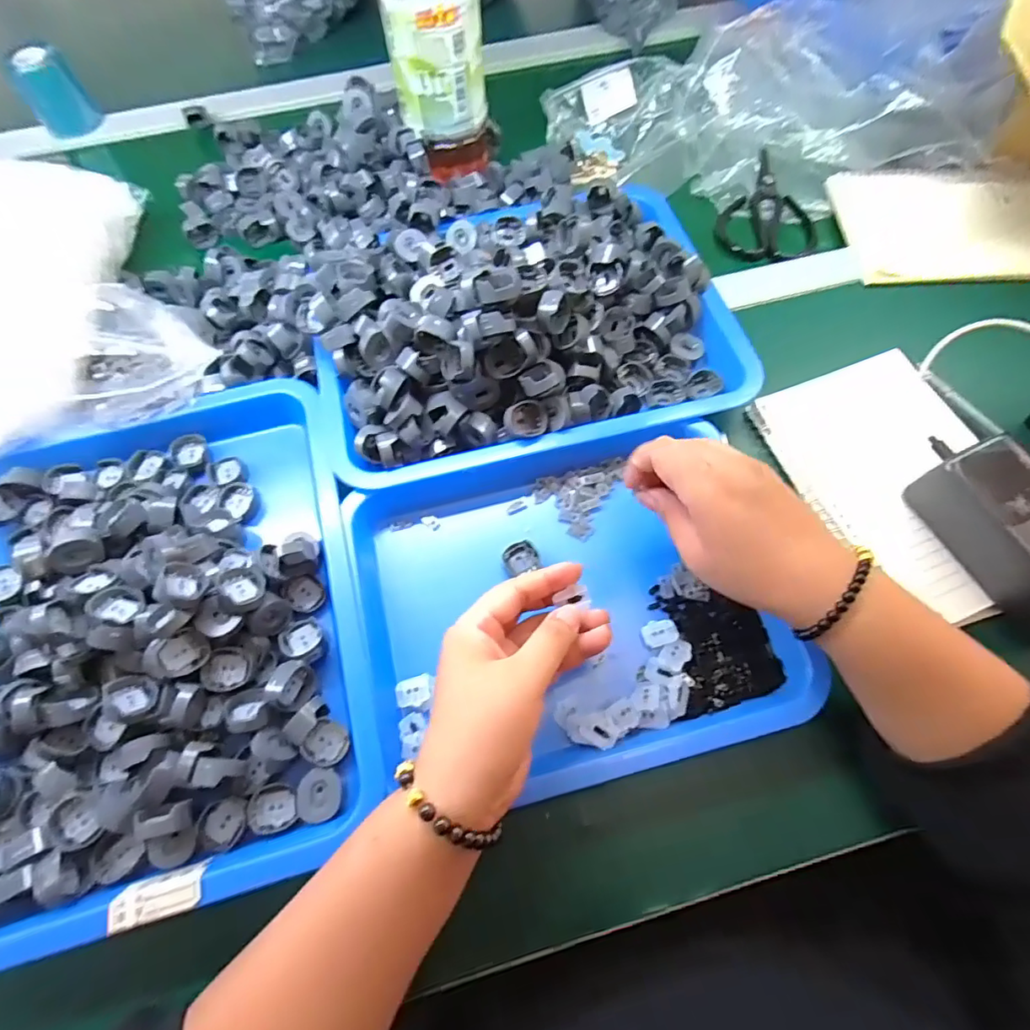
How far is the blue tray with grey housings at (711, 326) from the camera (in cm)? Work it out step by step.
Opposite edges: (332, 471), (712, 284)
Actual span: about 33.8 cm
Span in the image = sqrt((712 - 332)^2 + (471 - 284)^2) = 424 px
Focal length: about 540 px
Depth = focal length * actual span / span in the image = 540 * 33.8 / 424 = 43.0 cm
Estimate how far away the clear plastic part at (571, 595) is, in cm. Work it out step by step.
Opposite edges: (552, 600), (590, 599)
Actual span: about 2.3 cm
Span in the image = sqrt((590 - 552)^2 + (600 - 599)^2) = 38 px
Depth = focal length * actual span / span in the image = 540 * 2.3 / 38 = 32.7 cm
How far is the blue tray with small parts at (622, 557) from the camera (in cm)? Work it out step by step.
Opposite edges: (385, 773), (823, 657)
Actual span: about 30.5 cm
Span in the image = sqrt((823 - 385)^2 + (773 - 657)^2) = 453 px
Depth = focal length * actual span / span in the image = 540 * 30.5 / 453 = 36.4 cm
